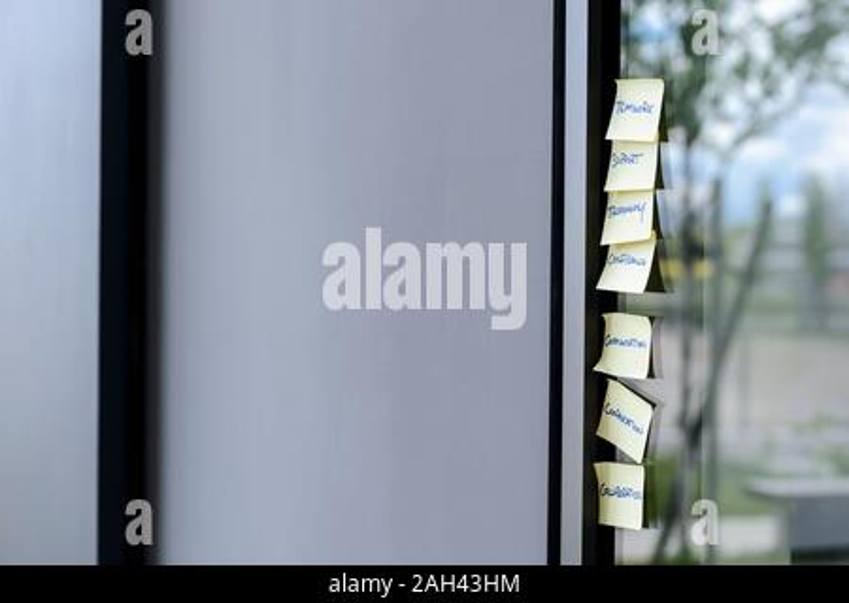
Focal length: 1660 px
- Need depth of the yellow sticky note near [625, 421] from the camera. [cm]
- I'd estimate 187.7 centimeters.
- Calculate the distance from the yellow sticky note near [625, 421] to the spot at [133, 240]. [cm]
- About 69.4 centimeters.
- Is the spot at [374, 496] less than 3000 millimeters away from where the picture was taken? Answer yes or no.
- Yes
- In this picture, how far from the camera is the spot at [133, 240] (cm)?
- 214.1 centimeters, roughly.
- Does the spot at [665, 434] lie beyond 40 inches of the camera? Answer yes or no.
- Yes
